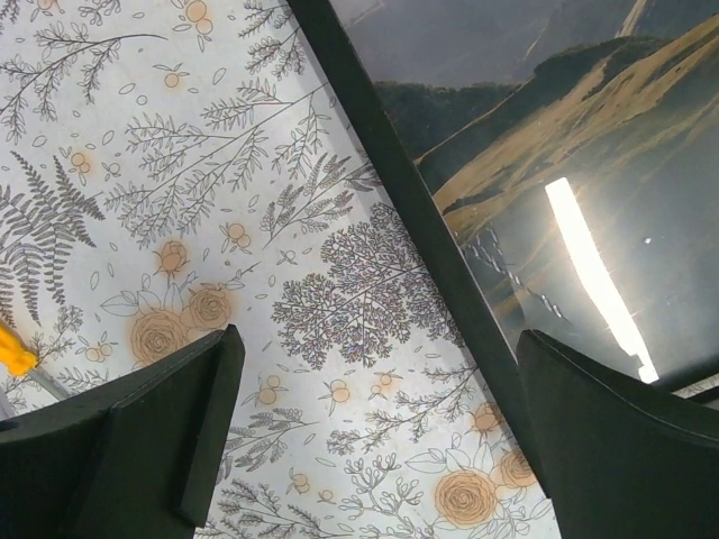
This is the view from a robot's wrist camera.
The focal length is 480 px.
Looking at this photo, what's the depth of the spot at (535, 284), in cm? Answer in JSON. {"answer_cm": 28.0}
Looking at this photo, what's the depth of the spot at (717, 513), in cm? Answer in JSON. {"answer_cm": 5.7}
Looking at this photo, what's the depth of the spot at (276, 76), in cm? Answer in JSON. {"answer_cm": 28.6}
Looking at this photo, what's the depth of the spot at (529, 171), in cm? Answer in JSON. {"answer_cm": 27.2}
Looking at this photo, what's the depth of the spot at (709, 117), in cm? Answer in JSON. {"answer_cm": 25.7}
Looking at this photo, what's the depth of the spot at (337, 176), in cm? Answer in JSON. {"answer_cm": 28.8}
